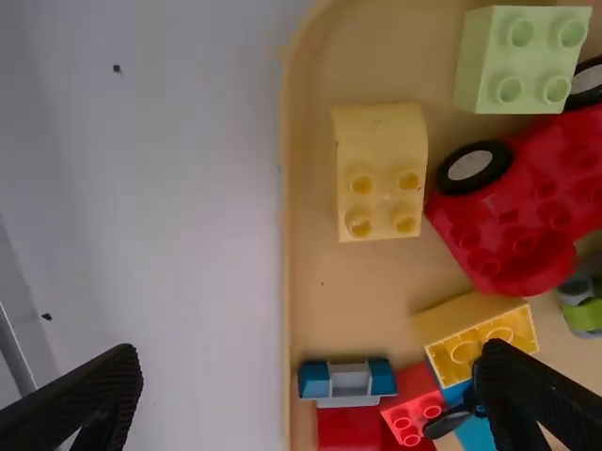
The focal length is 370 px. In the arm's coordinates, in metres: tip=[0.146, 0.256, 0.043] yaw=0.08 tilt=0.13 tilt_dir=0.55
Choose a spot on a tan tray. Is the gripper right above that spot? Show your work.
Tan tray: pixel (289, 264)
Where the gripper would land: (293, 253)
Offset right in the picture ≈ -0.002 m
Offset up in the picture ≈ -0.008 m
Picture right, in the arm's axes = (cos(yaw), sin(yaw)) = (cos(0.08), sin(0.08)) = (0.997, 0.080)
Picture up, in the arm's axes = (-sin(yaw), cos(yaw)) = (-0.080, 0.997)
Move = offset right × picture right + offset up × picture up = -0.002 × (0.997, 0.080) + (-0.008) × (-0.080, 0.997) = (-0.001, -0.008) m
Target = tip + move = (0.146, 0.256) + (-0.001, -0.008) = (0.145, 0.248) m
Distance to move = √((-0.001)² + (-0.008)²) = 0.008 m
Lined up (within 0.02 m)? 0.008 < 0.02, so yes
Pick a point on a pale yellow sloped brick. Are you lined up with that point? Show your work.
Pale yellow sloped brick: pixel (381, 173)
Where the gripper would land: (293, 253)
Offset right in the picture ≈ 0.030 m
Offset up in the picture ≈ 0.036 m
Picture right, in the arm's axes = (cos(yaw), sin(yaw)) = (cos(0.08), sin(0.08)) = (0.997, 0.080)
Picture up, in the arm's axes = (-sin(yaw), cos(yaw)) = (-0.080, 0.997)
Move = offset right × picture right + offset up × picture up = 0.030 × (0.997, 0.080) + 0.036 × (-0.080, 0.997) = (0.027, 0.038) m
Target = tip + move = (0.146, 0.256) + (0.027, 0.038) = (0.173, 0.294) m
Distance to move = √(0.027² + 0.038²) = 0.047 m
Lined up (within 0.02 m)? 0.047 ≥ 0.02, so no
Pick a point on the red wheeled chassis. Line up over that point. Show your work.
Red wheeled chassis: pixel (564, 160)
Where the gripper would land: (293, 253)
Offset right in the picture ≈ 0.096 m
Offset up in the picture ≈ 0.039 m
Picture right, in the arm's axes = (cos(yaw), sin(yaw)) = (cos(0.08), sin(0.08)) = (0.997, 0.080)
Picture up, in the arm's axes = (-sin(yaw), cos(yaw)) = (-0.080, 0.997)
Move = offset right × picture right + offset up × picture up = 0.096 × (0.997, 0.080) + 0.039 × (-0.080, 0.997) = (0.093, 0.047) m
Target = tip + move = (0.146, 0.256) + (0.093, 0.047) = (0.239, 0.303) m
Distance to move = √(0.093² + 0.047²) = 0.104 m
Lined up before moving (within 0.02 m)? 0.104 ≥ 0.02, so no
